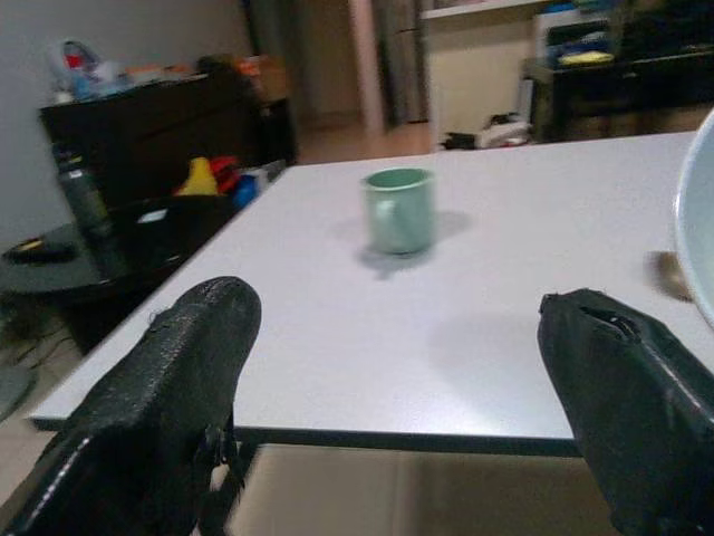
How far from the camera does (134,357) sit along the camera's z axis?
2.64 inches

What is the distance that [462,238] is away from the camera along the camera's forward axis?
0.530m

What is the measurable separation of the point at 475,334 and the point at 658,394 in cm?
31.6

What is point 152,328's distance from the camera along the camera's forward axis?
0.074m

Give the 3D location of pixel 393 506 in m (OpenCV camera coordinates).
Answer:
(0.069, 0.493, 0.949)

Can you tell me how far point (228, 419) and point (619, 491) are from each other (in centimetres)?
6.7

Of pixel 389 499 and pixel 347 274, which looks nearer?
pixel 347 274

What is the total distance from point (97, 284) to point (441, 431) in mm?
1095

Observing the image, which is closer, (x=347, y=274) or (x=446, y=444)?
(x=446, y=444)

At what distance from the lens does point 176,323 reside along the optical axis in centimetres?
7.4

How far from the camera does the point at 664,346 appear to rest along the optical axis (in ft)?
0.225

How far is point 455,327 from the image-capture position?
0.386 m

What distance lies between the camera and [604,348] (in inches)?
3.02

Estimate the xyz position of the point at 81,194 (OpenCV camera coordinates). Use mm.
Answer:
(-832, -222, 1363)

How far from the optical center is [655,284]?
393mm

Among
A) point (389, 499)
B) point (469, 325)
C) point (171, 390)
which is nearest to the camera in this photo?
point (171, 390)

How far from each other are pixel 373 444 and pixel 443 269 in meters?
0.219

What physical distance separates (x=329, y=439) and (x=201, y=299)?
9.95 inches

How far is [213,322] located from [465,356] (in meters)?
0.302

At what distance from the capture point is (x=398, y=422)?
30.7 cm

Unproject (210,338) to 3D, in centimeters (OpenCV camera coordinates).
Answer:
(-2.4, 1.1, 7.4)

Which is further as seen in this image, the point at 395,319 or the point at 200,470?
the point at 395,319

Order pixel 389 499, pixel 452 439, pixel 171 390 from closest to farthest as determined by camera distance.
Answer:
pixel 171 390, pixel 452 439, pixel 389 499
